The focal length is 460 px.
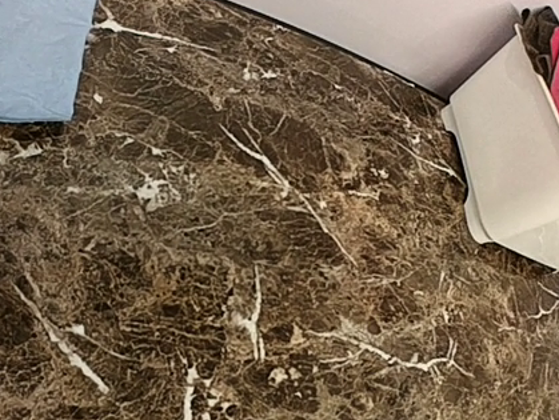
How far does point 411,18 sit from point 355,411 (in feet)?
1.52

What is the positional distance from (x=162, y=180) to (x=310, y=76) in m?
0.23

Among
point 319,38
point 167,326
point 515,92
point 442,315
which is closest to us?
point 167,326

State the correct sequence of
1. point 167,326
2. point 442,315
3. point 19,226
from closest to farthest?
point 19,226
point 167,326
point 442,315

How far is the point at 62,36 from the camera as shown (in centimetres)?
28.0

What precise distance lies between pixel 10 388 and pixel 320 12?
50.3 cm

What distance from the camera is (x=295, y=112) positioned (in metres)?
0.44

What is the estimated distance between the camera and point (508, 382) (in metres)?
0.48

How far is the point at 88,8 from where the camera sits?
0.30 metres

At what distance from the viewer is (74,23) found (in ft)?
0.96

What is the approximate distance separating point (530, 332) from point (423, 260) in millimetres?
244

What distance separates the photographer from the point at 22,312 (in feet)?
0.76

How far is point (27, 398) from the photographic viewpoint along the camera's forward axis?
214 millimetres

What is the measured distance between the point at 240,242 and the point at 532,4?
51.6cm

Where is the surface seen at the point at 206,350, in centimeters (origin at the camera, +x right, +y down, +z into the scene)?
(-4.8, 9.3, 29.2)

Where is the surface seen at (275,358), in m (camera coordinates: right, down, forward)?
(-0.002, 0.106, 0.318)

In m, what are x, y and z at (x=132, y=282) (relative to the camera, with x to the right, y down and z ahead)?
(-0.094, 0.046, 0.281)

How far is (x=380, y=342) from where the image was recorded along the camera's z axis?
1.263ft

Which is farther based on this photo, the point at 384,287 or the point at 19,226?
the point at 384,287

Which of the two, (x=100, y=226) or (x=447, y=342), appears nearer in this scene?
(x=100, y=226)

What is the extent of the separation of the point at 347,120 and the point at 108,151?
26.8cm

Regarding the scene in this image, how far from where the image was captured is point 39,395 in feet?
0.72

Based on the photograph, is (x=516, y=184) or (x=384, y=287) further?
(x=516, y=184)
